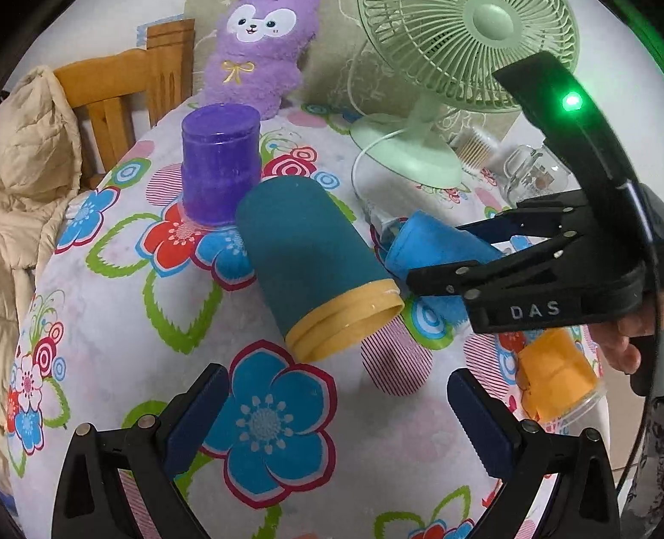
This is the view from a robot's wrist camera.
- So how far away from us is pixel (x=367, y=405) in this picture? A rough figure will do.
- approximately 14 cm
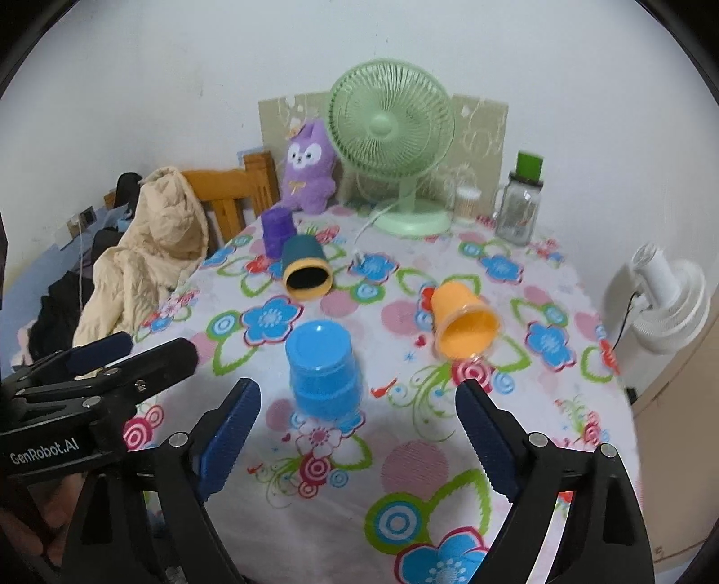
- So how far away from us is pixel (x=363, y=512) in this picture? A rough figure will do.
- approximately 18 cm
